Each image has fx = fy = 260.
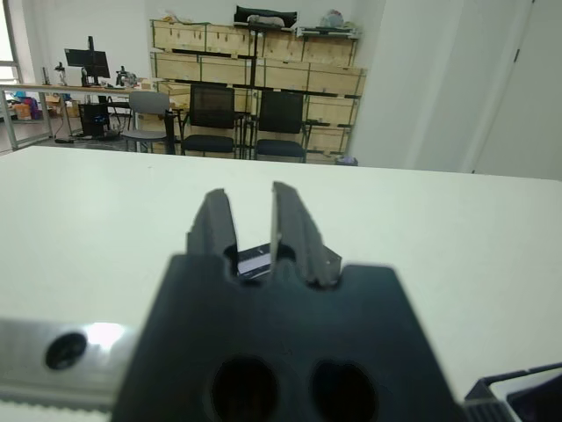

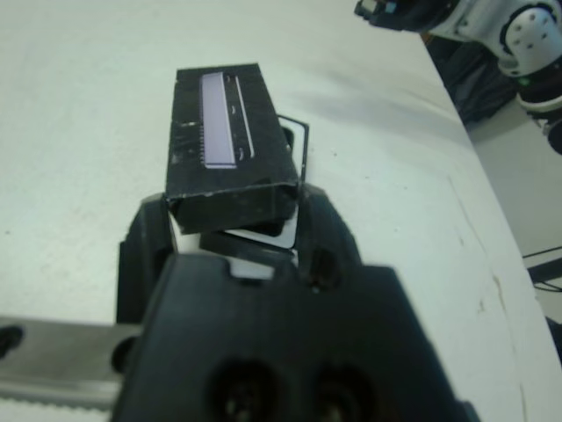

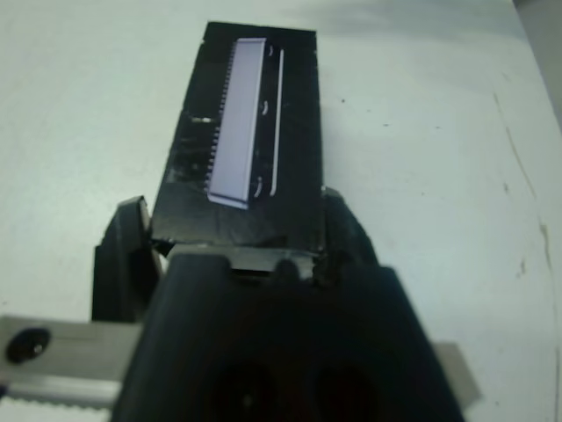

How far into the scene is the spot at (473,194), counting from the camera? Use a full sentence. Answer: The spot at (473,194) lies at roughly 16.5 cm from the camera.
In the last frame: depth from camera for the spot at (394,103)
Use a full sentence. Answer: Along the camera's viewing axis, the spot at (394,103) is 17.8 cm out.
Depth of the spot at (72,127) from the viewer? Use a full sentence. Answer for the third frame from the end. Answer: In camera coordinates, the spot at (72,127) has a depth of 304.3 cm.
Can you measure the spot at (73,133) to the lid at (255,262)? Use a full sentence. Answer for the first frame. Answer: Measured point to point, the spot at (73,133) and the lid at (255,262) are 369.5 cm apart.
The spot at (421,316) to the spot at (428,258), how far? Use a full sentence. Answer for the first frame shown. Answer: The distance separating the spot at (421,316) and the spot at (428,258) is roughly 10.1 cm.
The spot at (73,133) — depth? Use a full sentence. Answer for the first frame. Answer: Along the camera's viewing axis, the spot at (73,133) is 298.7 cm out.
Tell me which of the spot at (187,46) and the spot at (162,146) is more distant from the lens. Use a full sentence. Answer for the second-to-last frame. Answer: Comparing the spot at (187,46) with the spot at (162,146), the object at greater depth is the spot at (187,46).
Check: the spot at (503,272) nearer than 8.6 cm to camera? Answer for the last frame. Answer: nope
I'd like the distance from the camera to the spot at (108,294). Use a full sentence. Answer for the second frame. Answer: The spot at (108,294) lies at roughly 11.2 cm from the camera.
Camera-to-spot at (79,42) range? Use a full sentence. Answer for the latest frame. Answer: Seen from the camera, the spot at (79,42) lies at a depth of 15.7 cm.
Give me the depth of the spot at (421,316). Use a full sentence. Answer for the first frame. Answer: The distance between the lens and the spot at (421,316) is 21.3 cm.
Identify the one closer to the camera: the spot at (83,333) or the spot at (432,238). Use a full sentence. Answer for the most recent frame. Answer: When the spot at (83,333) and the spot at (432,238) are compared by distance to the camera, the closer is the spot at (83,333).
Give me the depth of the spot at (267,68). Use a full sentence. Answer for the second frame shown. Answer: The image puts the spot at (267,68) at a depth of 26.3 cm.
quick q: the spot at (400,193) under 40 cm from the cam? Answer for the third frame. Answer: yep
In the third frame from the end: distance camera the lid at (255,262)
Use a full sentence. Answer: Along the camera's viewing axis, the lid at (255,262) is 22.3 cm out.
